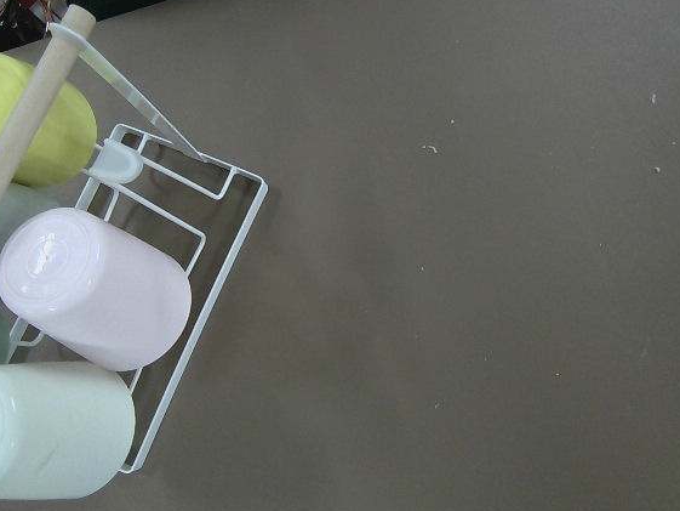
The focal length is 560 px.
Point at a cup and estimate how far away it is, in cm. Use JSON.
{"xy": [102, 291], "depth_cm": 27.0}
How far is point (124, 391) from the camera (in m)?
0.324
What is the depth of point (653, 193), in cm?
39.9
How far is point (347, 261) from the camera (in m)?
0.414
